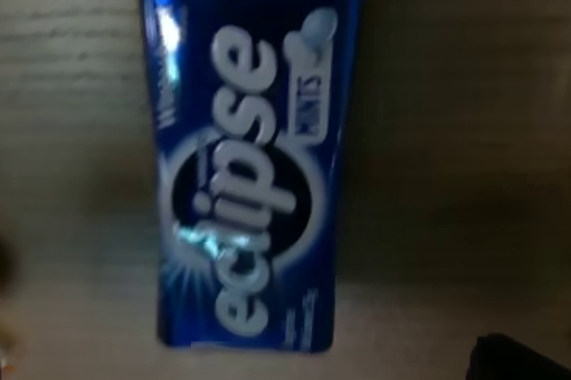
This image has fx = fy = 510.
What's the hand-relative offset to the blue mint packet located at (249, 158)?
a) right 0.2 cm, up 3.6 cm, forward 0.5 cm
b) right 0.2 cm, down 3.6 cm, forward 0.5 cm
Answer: a) right 0.2 cm, up 3.6 cm, forward 0.5 cm
